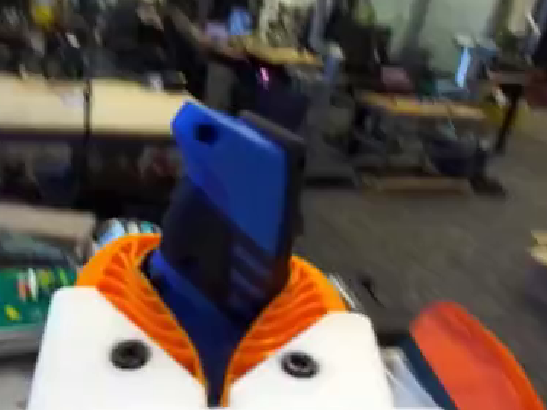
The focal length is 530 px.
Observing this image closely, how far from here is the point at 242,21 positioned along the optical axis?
4.854m

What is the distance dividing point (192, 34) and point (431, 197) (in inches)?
89.15

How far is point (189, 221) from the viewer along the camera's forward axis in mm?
153

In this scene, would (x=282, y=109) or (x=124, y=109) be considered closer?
(x=124, y=109)

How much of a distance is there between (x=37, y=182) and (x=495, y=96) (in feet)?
13.548

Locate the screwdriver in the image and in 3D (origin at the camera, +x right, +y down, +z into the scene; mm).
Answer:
(229, 230), at (-13, 7, 149)

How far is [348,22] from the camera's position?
4103mm

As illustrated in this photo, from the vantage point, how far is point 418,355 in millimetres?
743

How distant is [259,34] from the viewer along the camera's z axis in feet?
15.564

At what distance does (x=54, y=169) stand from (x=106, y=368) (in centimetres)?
293.9

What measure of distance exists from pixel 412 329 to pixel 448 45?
4.570 meters

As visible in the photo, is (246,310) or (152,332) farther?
(246,310)

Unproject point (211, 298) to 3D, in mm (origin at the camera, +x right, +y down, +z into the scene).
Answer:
(-18, 27, 152)

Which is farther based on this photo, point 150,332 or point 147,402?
point 150,332

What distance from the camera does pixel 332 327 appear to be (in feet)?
0.425

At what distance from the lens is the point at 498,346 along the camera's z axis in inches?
26.51

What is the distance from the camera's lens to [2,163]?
2686 mm

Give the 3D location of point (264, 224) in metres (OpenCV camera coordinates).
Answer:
(-0.003, 0.005, 0.146)
